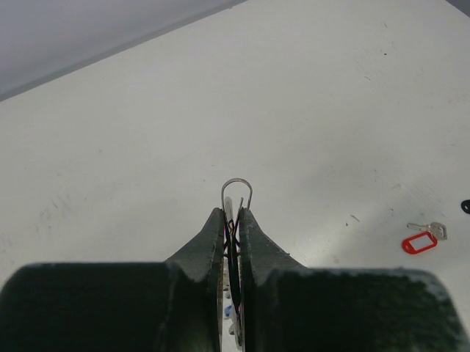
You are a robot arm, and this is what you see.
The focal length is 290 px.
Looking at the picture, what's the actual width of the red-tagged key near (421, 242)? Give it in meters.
Roughly 0.023 m.
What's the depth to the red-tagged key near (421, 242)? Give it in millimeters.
Roughly 389 mm.
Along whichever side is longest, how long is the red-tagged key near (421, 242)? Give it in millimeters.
I make the red-tagged key near (421, 242) about 47 mm.
